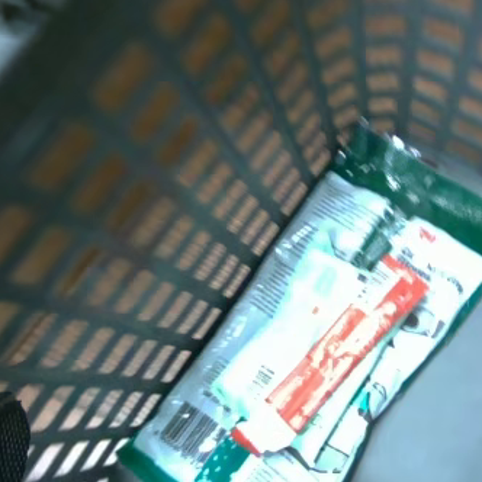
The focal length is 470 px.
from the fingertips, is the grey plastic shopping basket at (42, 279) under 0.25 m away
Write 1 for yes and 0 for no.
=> 1
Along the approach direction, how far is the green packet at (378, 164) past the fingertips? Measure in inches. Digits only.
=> 10.2
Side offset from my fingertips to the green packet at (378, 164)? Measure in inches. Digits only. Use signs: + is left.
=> -2.9
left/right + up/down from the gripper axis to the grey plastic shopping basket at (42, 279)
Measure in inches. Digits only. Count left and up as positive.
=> 3.7, -0.9
